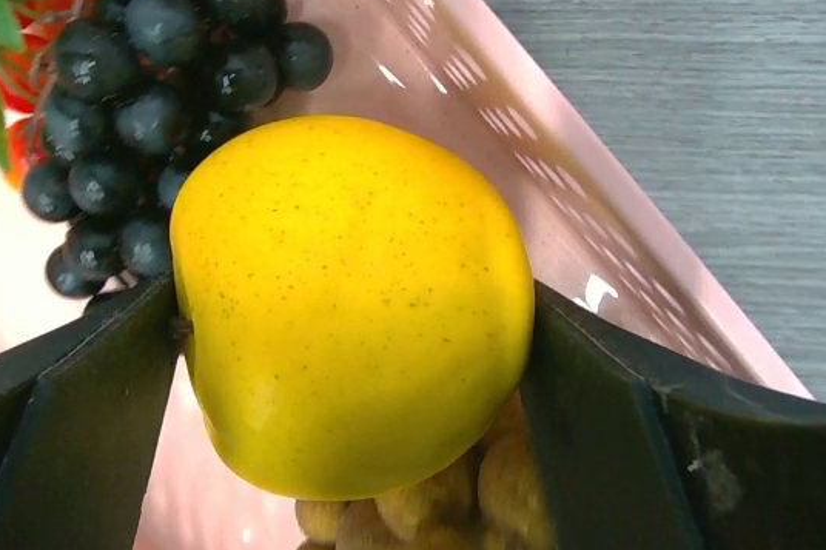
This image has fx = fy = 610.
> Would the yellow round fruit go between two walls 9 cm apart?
Yes
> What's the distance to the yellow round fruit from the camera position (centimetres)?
10.6
